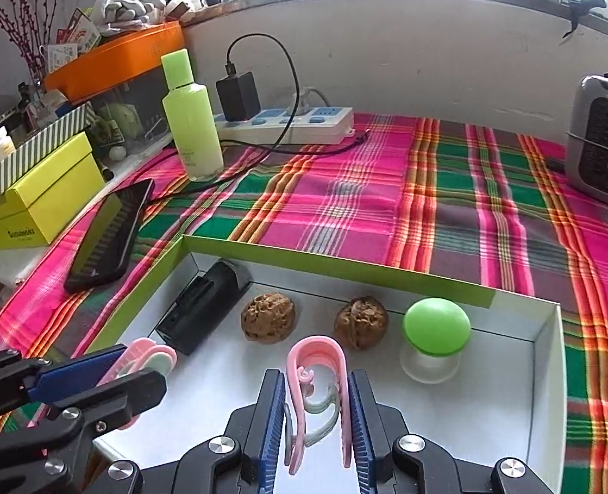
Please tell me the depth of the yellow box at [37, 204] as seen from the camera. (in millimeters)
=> Approx. 331 mm.
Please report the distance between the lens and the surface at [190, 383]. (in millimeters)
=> Approx. 174 mm.
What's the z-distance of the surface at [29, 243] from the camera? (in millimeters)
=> Approx. 359 mm.
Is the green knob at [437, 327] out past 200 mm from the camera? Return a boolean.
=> False
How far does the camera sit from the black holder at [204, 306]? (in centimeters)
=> Approx. 19.8 cm.
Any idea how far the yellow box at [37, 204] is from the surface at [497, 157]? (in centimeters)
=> Approx. 56.4 cm.
